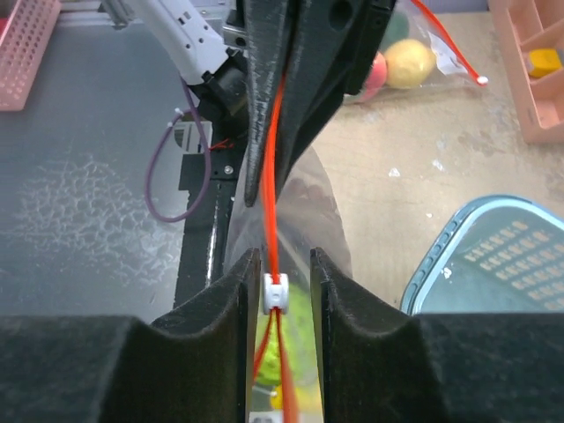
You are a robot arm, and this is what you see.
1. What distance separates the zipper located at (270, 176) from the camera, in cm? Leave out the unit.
14.2
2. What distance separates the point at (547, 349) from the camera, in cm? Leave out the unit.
3.2
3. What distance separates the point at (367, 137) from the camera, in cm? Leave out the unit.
57.0
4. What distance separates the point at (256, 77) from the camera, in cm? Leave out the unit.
13.2
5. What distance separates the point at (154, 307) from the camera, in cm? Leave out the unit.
49.4
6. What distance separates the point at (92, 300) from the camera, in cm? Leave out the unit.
50.4
